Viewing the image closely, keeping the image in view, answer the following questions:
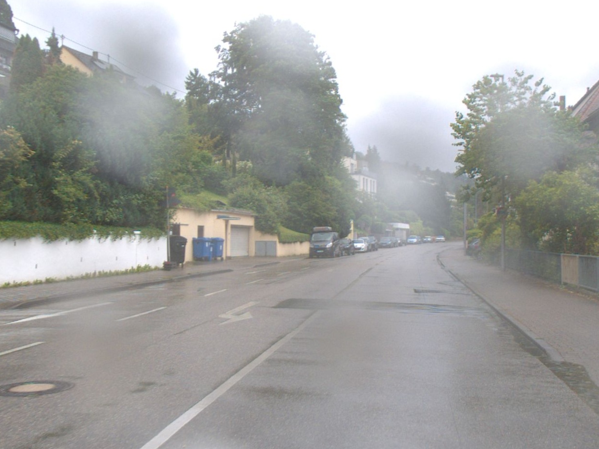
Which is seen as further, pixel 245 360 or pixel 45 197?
pixel 45 197

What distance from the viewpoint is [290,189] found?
7375cm

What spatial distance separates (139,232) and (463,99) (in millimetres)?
13775

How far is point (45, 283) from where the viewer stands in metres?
23.7

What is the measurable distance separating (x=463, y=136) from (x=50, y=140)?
48.0 feet

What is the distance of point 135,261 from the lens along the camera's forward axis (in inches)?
1236

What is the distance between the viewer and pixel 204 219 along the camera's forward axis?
156 feet

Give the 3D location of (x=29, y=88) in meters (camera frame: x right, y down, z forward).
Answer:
(-15.04, -7.25, 43.06)

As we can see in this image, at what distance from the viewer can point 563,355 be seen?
1042 cm

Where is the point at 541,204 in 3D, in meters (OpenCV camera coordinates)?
(7.71, -0.59, 25.11)

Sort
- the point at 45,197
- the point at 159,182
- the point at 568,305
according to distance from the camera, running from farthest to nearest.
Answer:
the point at 159,182 > the point at 45,197 > the point at 568,305

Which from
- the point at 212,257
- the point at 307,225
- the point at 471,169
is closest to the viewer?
the point at 471,169

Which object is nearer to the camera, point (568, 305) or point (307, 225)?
point (568, 305)

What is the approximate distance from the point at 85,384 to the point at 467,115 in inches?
941

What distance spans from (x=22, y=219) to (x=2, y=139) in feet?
8.97

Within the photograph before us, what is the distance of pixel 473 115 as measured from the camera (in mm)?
29092

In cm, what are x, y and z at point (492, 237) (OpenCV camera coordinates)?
(1050, 69, 4269)

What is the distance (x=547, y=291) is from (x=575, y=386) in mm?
13322

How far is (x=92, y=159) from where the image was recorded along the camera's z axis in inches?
1081

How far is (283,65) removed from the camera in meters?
74.9

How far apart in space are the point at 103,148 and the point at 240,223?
26.2 m

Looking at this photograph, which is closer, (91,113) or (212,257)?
(91,113)

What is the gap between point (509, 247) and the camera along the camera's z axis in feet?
119
